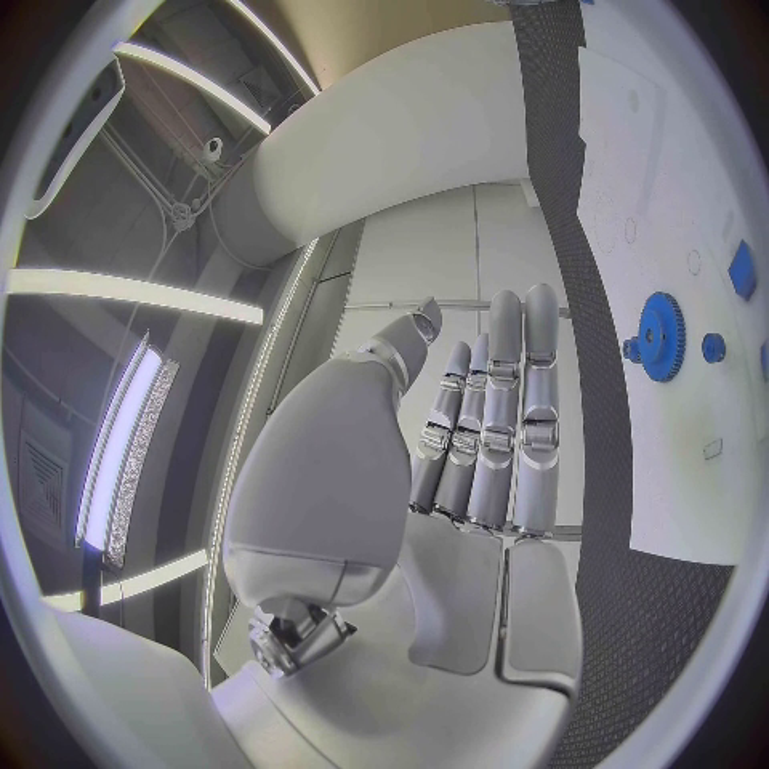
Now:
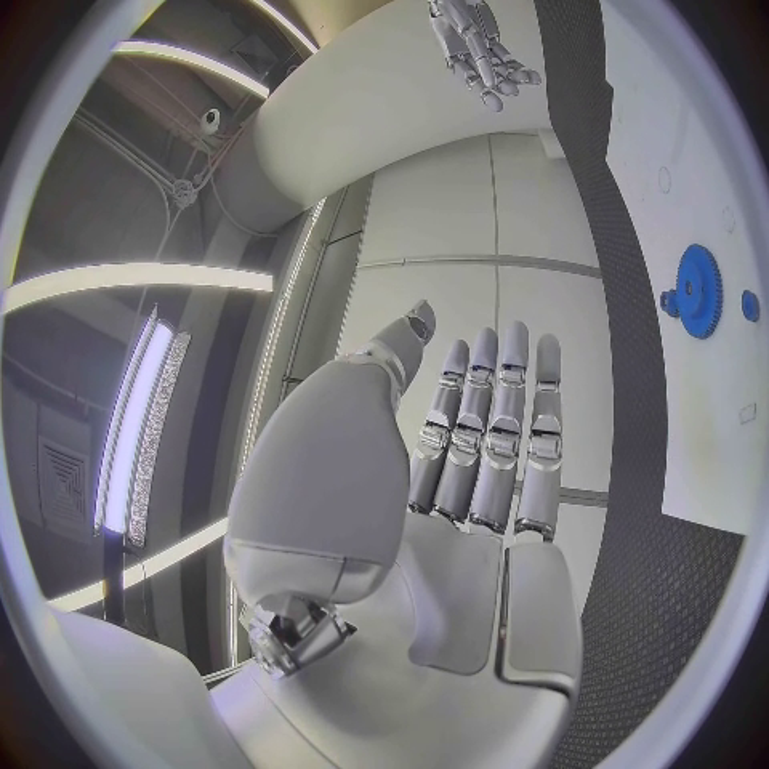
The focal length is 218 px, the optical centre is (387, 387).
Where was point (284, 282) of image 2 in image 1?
[274, 315]
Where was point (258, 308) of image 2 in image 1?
[246, 339]
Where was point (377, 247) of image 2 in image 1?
[365, 289]
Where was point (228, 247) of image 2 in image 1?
[220, 276]
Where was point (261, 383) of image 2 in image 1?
[246, 415]
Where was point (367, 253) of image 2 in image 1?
[355, 295]
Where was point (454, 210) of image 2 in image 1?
[439, 256]
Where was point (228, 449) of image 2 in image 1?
[209, 478]
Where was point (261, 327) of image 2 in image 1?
[249, 359]
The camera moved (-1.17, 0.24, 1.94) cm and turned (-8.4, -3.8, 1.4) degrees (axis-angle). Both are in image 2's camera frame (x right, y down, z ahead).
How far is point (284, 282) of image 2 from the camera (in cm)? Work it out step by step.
Match in image 1: (274, 315)
Lens distortion: too large to triangulate
Estimated depth ~ 142.2 cm
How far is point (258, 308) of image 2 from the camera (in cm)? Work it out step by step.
Match in image 1: (246, 339)
Lens distortion: too large to triangulate
Estimated depth ~ 150.9 cm
